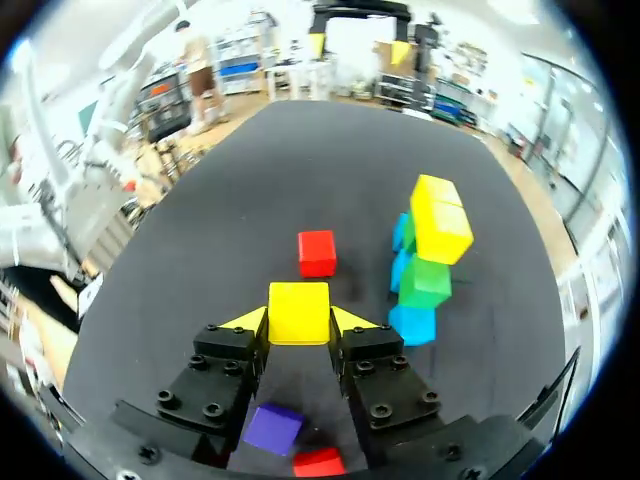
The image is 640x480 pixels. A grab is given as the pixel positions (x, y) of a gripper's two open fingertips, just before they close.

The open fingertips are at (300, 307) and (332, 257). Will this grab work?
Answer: No

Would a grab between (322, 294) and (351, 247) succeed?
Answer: No

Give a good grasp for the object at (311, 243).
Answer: [[288, 261], [343, 257]]

